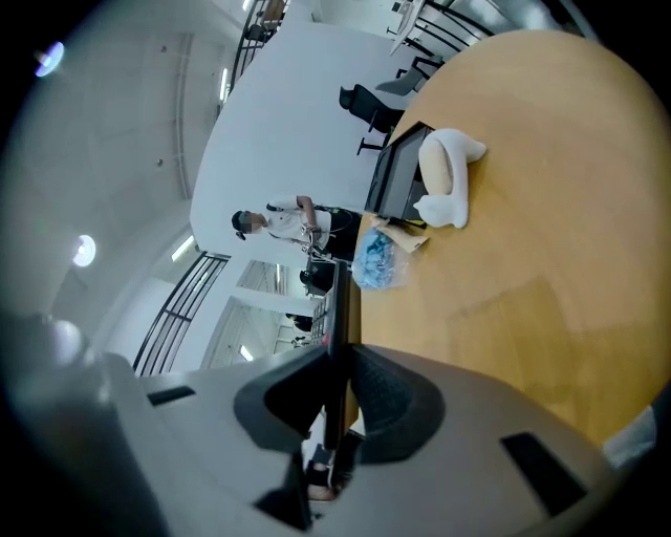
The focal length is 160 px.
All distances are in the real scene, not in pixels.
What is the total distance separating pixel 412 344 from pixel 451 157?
1.090 ft

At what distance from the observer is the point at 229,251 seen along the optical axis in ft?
9.270

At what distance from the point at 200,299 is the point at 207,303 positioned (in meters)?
0.462

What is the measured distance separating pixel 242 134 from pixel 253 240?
1735 mm

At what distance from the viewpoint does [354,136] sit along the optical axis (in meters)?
1.694

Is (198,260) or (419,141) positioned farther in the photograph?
(198,260)

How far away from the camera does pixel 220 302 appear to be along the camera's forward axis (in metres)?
2.173

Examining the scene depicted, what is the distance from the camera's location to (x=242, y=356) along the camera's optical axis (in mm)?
2820

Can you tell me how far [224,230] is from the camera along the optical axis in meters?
2.529

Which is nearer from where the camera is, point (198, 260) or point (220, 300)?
point (220, 300)

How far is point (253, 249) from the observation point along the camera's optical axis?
9.189 feet

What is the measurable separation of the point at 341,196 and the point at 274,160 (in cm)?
108.5

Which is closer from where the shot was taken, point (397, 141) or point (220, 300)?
point (397, 141)

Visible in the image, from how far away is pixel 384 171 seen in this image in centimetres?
40.0

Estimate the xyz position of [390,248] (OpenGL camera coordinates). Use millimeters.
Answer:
(143, 52, -423)

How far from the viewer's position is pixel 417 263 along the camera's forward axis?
317mm

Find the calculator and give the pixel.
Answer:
(341,305)

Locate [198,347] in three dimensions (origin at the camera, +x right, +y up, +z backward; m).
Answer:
(-1.953, -1.128, -1.642)
